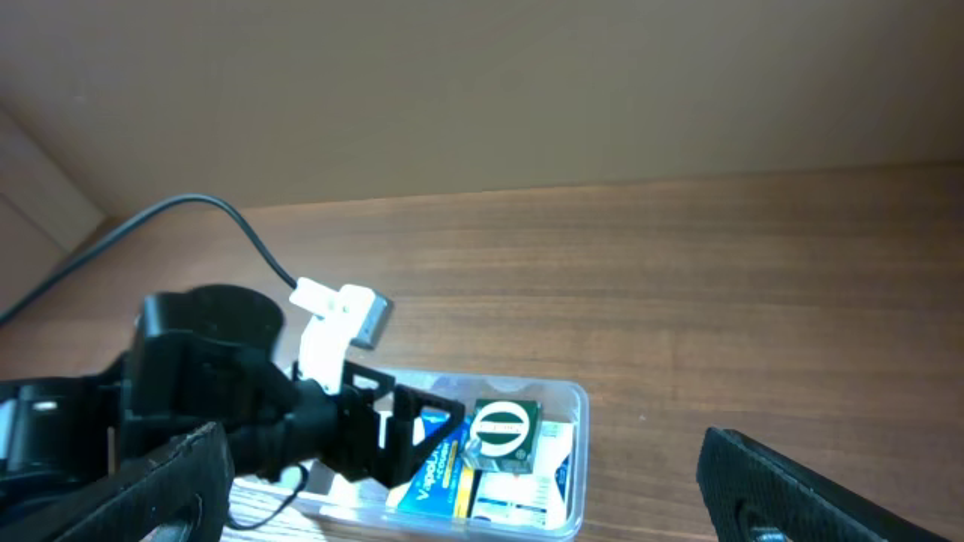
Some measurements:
**gripper has to go left to reach the container at (350, 503)? Return a boolean.**
True

**gripper has to go left to reach the green Zam-Buk box at (500, 449)? Return a boolean.**
False

**How much does the wrist need to advance for the fingertips to be even with the green Zam-Buk box at (500, 449) in centimetres?**
About 25.7 cm.

